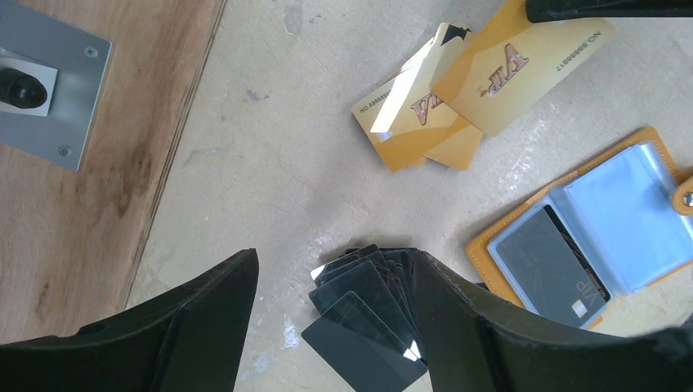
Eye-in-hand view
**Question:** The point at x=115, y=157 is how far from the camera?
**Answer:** 26.0 centimetres.

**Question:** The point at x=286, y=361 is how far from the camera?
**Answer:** 29.0 centimetres.

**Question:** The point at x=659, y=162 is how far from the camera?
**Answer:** 24.0 centimetres.

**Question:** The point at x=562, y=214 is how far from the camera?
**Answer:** 25.0 centimetres.

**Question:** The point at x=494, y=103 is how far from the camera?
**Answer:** 22.5 centimetres.

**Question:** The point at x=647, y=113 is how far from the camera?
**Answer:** 24.6 centimetres.

